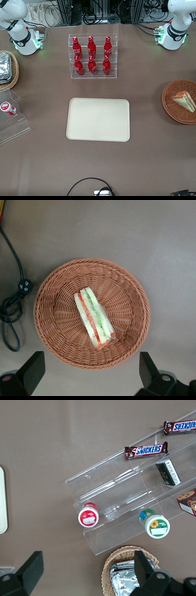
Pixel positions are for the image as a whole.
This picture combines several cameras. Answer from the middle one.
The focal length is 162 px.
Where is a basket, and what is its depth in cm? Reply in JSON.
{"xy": [61, 324], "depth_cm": 45.5}
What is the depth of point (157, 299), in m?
0.445
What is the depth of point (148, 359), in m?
0.129
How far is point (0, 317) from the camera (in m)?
0.445
